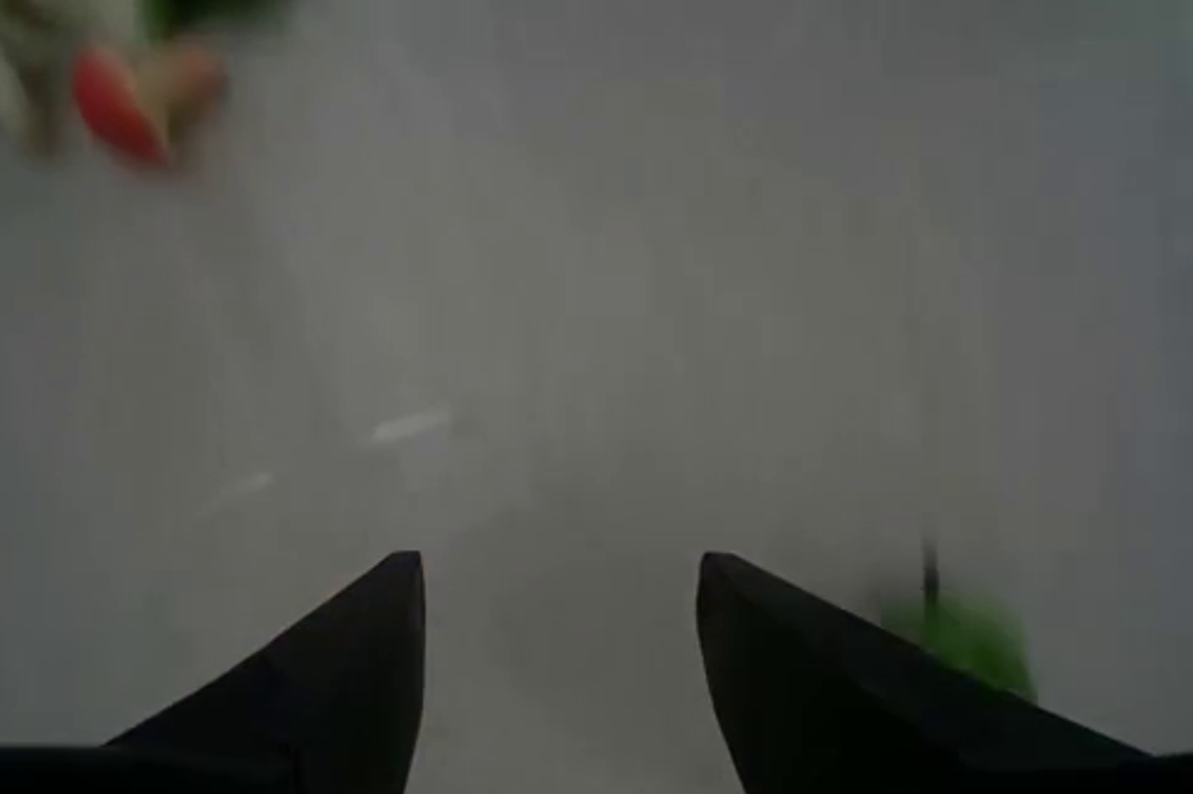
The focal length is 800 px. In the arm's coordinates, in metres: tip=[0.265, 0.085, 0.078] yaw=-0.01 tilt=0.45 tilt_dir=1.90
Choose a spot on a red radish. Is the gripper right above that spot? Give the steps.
Red radish: pixel (146, 94)
Going straight down, the gripper lands at: (589, 550)
Gap right in the picture: about -0.106 m
Gap up in the picture: about 0.109 m
Picture right, in the arm's axes = (cos(yaw), sin(yaw)) = (cos(-0.01), sin(-0.01)) = (1.000, -0.010)
Picture up, in the arm's axes = (-sin(yaw), cos(yaw)) = (0.010, 1.000)
Move = gap right * picture right + gap up * picture up = -0.106 * (1.000, -0.010) + 0.109 * (0.010, 1.000) = (-0.105, 0.110) m
Goal = tip + move = (0.265, 0.085) + (-0.105, 0.110) = (0.160, 0.195) m
Distance to move = sqrt((-0.105)^2 + 0.110^2) = 0.152 m
Lined up (within 0.02 m)? 0.152 >= 0.02, so no
